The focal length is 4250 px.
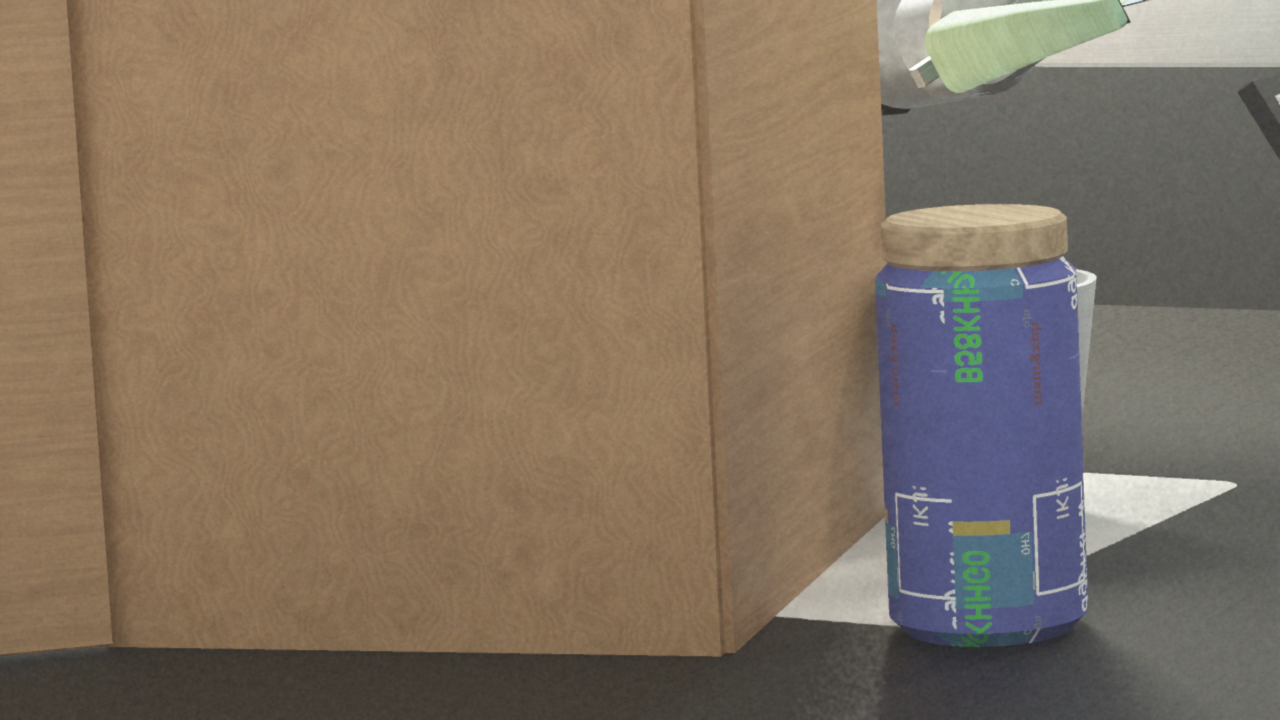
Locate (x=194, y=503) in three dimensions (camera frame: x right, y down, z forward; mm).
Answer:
(-158, 51, 1504)

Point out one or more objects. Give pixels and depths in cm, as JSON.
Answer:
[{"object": "jar", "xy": [981, 425], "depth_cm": 143.5}]

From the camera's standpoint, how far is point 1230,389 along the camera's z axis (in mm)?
1938

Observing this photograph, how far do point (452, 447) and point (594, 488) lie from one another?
0.173ft

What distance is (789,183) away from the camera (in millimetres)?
1540

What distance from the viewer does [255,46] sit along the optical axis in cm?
146.9

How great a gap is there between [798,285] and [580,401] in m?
0.129

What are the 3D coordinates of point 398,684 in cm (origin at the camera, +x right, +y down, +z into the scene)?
(-8.2, 11.0, 144.3)

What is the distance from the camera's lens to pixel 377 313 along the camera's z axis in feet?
4.832

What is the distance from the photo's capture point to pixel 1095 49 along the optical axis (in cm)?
316.7

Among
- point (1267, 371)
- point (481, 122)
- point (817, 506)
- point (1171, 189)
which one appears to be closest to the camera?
point (481, 122)

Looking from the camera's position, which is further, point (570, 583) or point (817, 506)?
point (817, 506)

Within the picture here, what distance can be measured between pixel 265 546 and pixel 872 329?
289 millimetres

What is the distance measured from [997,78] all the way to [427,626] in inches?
17.28

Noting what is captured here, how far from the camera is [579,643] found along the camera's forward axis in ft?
4.831

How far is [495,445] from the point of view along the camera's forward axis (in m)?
1.469

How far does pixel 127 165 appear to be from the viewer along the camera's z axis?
149.0 centimetres

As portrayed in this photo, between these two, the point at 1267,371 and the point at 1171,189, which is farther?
the point at 1171,189
